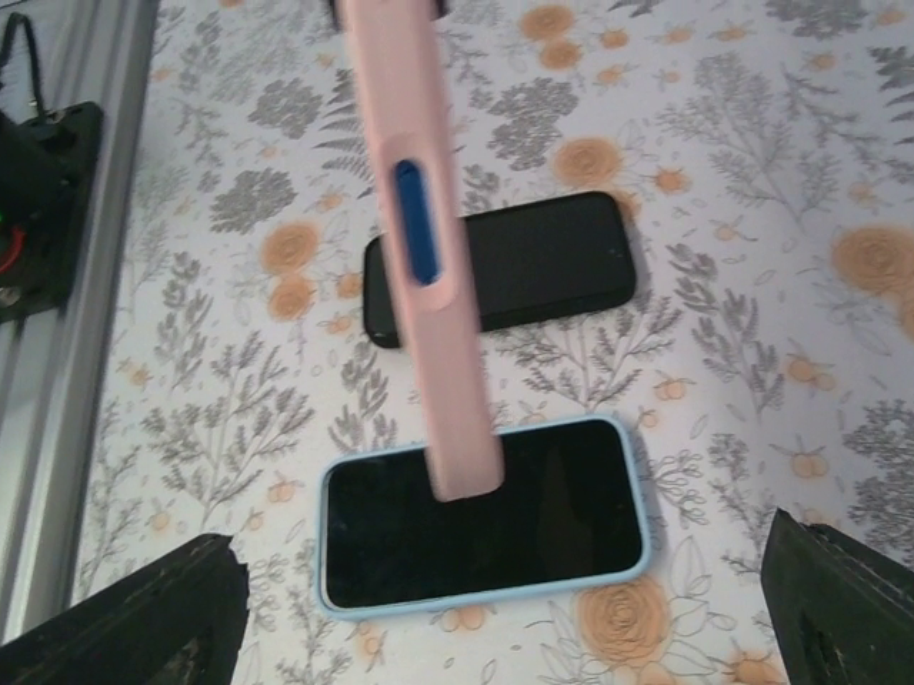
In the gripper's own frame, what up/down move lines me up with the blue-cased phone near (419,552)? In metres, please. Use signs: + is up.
-0.130
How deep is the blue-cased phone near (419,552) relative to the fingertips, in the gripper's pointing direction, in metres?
0.137
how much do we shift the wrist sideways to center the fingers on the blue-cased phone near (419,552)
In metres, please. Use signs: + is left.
0.044
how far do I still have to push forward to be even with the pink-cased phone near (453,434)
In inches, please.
0.7
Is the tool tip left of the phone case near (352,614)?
No
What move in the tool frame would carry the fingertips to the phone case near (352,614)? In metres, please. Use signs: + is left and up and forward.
[0.072, -0.149, 0.119]
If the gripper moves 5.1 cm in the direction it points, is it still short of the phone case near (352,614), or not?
Yes
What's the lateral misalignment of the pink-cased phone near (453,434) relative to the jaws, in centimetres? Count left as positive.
1.1
